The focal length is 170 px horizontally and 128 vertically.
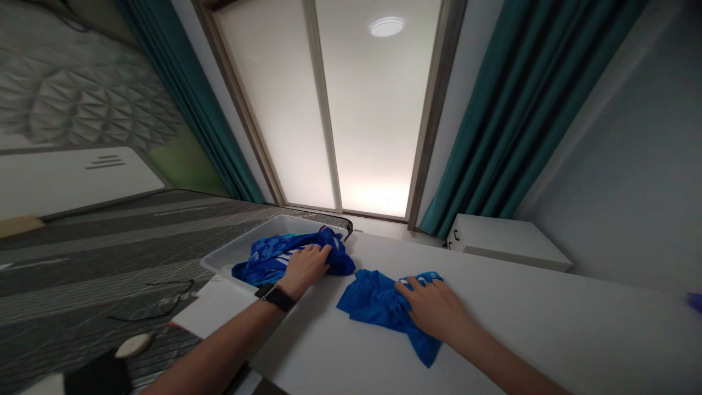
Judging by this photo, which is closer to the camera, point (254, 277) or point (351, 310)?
point (351, 310)

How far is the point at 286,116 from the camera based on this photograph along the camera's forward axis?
5.034 ft

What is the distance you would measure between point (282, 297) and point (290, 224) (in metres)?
0.401

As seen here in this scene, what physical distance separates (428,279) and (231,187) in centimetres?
258.5

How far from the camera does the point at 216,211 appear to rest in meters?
1.312

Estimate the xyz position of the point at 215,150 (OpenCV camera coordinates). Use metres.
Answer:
(-1.509, -0.729, 1.924)

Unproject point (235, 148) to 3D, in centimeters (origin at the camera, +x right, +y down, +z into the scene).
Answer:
(-129.0, -76.3, 192.6)

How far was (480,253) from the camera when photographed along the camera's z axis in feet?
2.868

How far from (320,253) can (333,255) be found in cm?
7.1

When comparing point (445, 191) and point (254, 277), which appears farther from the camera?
point (445, 191)

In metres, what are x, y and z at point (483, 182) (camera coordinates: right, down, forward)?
(0.843, -0.150, 1.092)

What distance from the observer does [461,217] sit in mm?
1248

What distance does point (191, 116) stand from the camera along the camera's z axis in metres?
1.711

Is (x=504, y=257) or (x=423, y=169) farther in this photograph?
(x=423, y=169)

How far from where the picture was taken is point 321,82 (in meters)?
1.274

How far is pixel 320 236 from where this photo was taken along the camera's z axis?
1.611ft

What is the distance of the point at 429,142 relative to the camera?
3.892ft

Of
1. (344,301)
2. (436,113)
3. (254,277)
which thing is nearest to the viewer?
(344,301)

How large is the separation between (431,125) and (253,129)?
5.503 feet

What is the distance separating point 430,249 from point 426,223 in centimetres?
109.1

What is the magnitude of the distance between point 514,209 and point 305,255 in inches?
56.01

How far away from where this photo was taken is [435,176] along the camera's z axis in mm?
1264

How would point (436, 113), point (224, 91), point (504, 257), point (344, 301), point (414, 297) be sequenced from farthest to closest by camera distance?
1. point (224, 91)
2. point (436, 113)
3. point (504, 257)
4. point (344, 301)
5. point (414, 297)
